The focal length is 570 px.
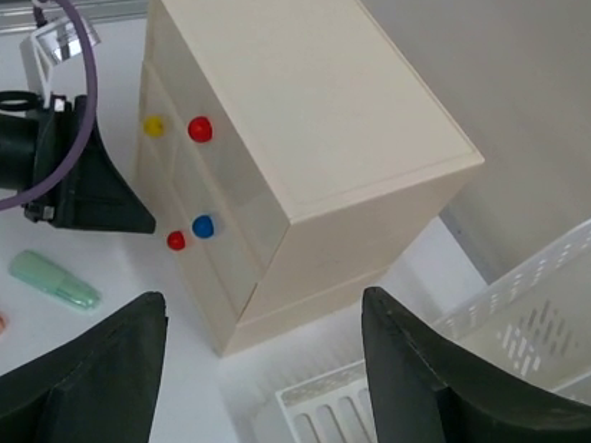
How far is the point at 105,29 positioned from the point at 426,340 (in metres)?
0.72

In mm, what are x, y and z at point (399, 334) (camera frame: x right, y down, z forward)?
(20, 22, 108)

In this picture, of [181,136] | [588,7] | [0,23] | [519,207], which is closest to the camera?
[181,136]

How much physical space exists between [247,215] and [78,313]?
22.4 cm

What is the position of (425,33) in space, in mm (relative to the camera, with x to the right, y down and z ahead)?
(154, -224, 680)

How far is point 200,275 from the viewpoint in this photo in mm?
519

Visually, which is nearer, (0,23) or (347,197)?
(347,197)

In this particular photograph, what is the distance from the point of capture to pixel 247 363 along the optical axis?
0.53 metres

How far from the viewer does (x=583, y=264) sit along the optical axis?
0.45m

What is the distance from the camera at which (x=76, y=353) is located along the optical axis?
3.92 inches

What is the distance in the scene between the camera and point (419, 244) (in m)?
0.67

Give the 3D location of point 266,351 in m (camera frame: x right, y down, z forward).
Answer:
(-0.029, 0.126, 0.545)

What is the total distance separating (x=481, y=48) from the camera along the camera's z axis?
0.62 metres

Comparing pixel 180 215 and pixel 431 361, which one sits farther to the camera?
pixel 180 215

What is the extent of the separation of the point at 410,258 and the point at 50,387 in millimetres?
599

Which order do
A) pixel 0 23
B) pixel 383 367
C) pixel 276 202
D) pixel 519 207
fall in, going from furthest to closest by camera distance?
pixel 0 23
pixel 519 207
pixel 276 202
pixel 383 367

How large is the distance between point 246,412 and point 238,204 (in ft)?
0.71

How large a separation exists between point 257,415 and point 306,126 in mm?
252

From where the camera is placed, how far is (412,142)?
40.4cm

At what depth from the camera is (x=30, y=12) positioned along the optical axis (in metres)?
0.71

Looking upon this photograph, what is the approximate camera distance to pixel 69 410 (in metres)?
0.08

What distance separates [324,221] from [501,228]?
0.37 meters
